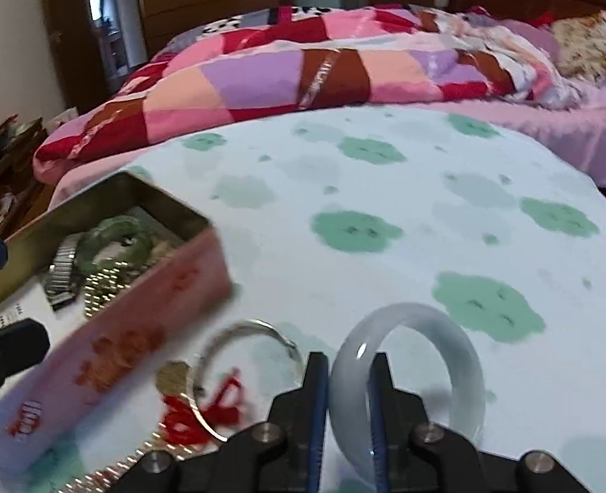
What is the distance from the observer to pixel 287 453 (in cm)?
7.3

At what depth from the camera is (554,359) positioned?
15.3cm

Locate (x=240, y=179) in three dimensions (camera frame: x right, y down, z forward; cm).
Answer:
(-5.8, -6.2, 32.8)

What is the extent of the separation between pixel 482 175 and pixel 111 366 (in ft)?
1.04

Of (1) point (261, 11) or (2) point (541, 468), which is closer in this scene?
(2) point (541, 468)

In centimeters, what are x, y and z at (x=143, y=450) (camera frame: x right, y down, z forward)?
(-8.1, 9.7, 14.5)

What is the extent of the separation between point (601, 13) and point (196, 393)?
176.8 centimetres

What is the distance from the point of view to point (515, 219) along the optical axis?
0.24m

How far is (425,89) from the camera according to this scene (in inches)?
33.51

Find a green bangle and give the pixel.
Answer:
(119, 237)

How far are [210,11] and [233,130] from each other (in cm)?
298.5

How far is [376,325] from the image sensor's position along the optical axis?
0.12m

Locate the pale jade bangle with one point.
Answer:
(414,376)

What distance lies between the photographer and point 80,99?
9.515 ft

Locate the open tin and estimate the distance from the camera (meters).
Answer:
[131, 304], 0.171 meters

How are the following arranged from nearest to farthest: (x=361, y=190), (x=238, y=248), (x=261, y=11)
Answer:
(x=238, y=248)
(x=361, y=190)
(x=261, y=11)

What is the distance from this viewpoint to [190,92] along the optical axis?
0.80 m

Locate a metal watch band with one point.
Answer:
[63, 269]

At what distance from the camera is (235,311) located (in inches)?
8.38

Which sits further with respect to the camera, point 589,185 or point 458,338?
point 589,185

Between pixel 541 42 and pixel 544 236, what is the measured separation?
4.384 ft
